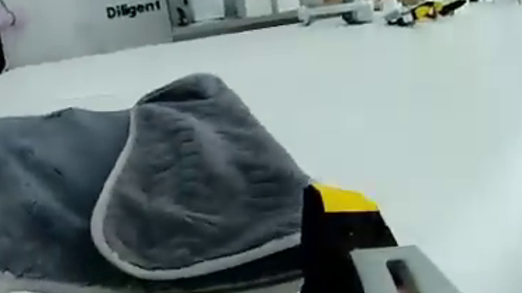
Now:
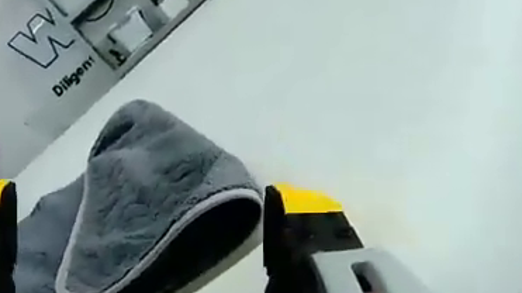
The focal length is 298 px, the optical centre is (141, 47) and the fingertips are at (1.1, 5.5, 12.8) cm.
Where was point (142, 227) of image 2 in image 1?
[206, 213]
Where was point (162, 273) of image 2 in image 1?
[220, 277]
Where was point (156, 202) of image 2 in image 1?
[225, 192]
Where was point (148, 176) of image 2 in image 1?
[222, 164]
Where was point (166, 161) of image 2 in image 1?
[243, 158]
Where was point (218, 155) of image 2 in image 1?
[305, 183]
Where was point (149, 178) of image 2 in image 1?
[223, 166]
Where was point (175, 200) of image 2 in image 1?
[250, 203]
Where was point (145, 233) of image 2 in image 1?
[210, 221]
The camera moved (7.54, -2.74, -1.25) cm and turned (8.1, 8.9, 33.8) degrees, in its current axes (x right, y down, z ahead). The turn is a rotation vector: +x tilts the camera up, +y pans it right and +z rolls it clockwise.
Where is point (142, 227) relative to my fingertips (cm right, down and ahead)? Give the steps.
In image 1: (206, 213)
Lens distortion: too large to triangulate
Depth ≈ 17.4 cm
Right of the camera ≈ 0.1 cm
Down from the camera ≈ 12.1 cm
Offset = (right, down, depth) - fingertips = (0.1, 12.1, 17.4) - (1.1, 5.5, 12.8) = (-1.0, 6.6, 4.6) cm
Would the fingertips close on that exact spot? no
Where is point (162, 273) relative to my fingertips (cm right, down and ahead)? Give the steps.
In image 1: (220, 277)
Lens distortion: too large to triangulate
Depth ≈ 13.4 cm
Right of the camera ≈ 1.2 cm
Down from the camera ≈ 13.0 cm
Offset = (right, down, depth) - fingertips = (1.2, 13.0, 13.4) - (1.1, 5.5, 12.8) = (0.1, 7.5, 0.6) cm
Would the fingertips close on that exact spot? no
